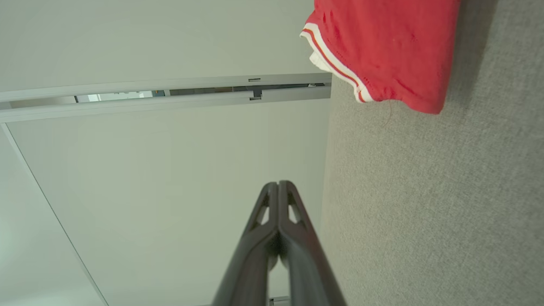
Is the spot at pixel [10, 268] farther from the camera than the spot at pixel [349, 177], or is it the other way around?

the spot at pixel [10, 268]

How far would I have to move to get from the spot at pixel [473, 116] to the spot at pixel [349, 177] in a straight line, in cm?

around 20.5 cm

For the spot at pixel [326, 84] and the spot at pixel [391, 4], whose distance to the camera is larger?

the spot at pixel [326, 84]

